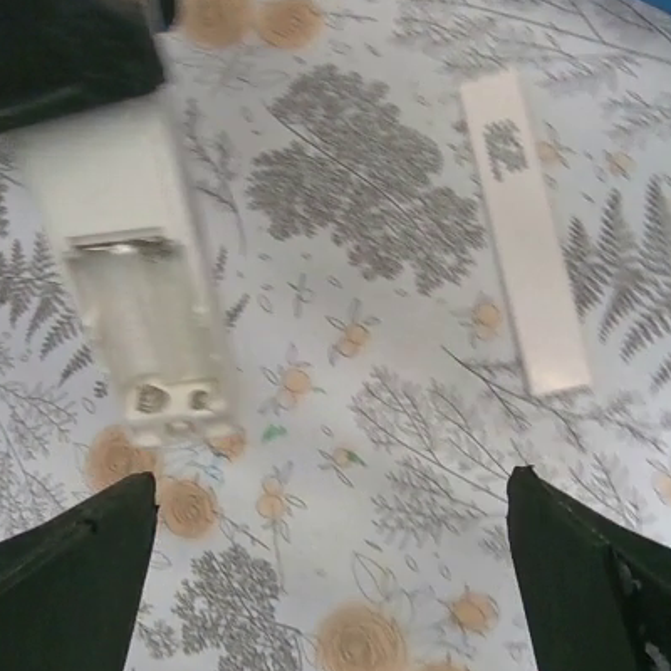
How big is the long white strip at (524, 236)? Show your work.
True size ~ 14.8 cm
Edge pixels: (486, 78), (562, 389)
Size in the image = sqrt((562 - 486)**2 + (389 - 78)**2) = 320 px
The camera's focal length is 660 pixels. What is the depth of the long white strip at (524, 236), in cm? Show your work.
Depth = focal length * true size / size in the image = 660 * 14.8 / 320 = 30.5 cm
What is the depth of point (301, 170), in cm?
32.3
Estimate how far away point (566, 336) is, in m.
0.290
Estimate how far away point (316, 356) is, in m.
0.315
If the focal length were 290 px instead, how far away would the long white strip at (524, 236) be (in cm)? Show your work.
Depth = focal length * true size / size in the image = 290 * 14.8 / 320 = 13.4 cm
